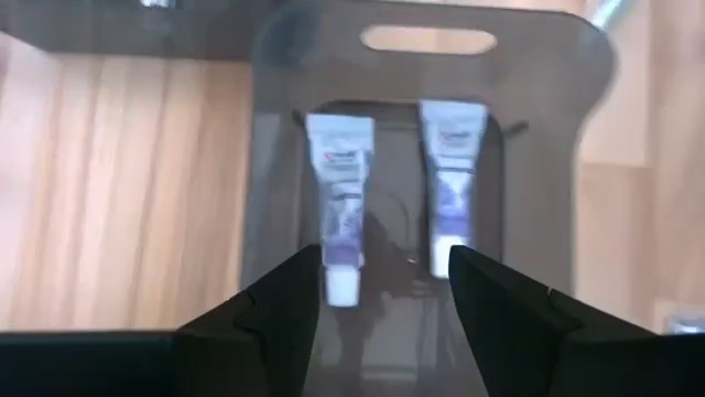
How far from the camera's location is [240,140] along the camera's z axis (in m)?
0.205

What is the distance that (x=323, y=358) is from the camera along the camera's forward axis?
192 mm

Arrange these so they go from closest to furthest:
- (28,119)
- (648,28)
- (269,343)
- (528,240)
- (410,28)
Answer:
1. (269,343)
2. (410,28)
3. (528,240)
4. (28,119)
5. (648,28)

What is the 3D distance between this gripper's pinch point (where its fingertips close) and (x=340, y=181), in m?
0.082

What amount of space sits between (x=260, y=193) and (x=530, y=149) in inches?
5.75

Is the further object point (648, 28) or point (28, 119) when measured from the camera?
point (648, 28)

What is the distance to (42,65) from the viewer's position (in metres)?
0.205

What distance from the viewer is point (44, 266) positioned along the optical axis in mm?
191

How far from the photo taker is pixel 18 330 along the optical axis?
0.613ft

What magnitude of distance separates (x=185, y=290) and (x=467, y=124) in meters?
0.180

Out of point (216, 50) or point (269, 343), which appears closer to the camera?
point (269, 343)

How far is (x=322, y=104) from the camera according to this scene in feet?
0.666

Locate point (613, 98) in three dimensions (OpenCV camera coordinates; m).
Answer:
(0.157, -0.063, 0.215)

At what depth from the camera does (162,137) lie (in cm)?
20.3

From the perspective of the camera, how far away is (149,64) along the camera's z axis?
207mm

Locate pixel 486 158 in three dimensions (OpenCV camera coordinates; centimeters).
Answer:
(7.5, -2.5, 20.4)

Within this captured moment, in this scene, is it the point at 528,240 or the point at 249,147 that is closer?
the point at 528,240

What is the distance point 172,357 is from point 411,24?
0.142 metres

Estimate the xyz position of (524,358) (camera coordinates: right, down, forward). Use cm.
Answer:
(3.2, 3.0, 6.7)

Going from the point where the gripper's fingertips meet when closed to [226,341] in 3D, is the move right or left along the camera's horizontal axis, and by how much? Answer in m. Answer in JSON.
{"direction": "left", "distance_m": 0.028}

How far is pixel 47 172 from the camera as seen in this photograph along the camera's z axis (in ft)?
0.641

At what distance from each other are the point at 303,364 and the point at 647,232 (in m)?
0.224

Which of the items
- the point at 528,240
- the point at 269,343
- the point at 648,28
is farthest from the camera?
the point at 648,28

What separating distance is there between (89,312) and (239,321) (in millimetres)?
180

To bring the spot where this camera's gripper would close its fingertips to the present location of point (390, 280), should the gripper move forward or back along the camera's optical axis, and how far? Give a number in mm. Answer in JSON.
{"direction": "forward", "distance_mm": 87}

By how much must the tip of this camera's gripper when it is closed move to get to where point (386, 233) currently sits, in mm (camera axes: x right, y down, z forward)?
(7, -2, 89)

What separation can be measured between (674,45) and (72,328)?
38.8 cm
